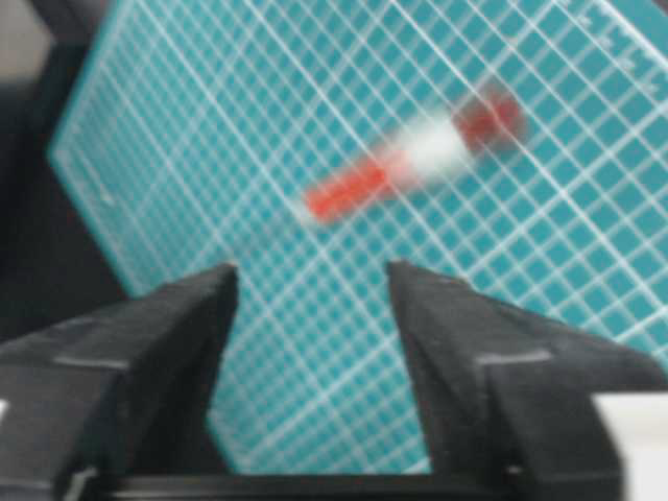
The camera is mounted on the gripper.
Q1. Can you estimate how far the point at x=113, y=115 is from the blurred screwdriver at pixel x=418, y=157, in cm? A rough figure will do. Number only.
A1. 21

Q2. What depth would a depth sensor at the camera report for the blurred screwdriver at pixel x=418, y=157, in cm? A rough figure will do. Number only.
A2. 26

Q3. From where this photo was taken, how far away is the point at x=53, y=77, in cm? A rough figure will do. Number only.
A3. 40

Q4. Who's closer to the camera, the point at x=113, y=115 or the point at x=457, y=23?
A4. point at x=457, y=23

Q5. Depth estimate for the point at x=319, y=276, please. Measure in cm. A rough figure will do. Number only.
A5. 31

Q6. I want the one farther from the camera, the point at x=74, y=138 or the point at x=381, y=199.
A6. point at x=74, y=138

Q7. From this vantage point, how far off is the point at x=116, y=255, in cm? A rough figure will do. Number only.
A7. 41

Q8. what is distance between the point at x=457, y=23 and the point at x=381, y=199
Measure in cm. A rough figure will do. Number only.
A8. 8

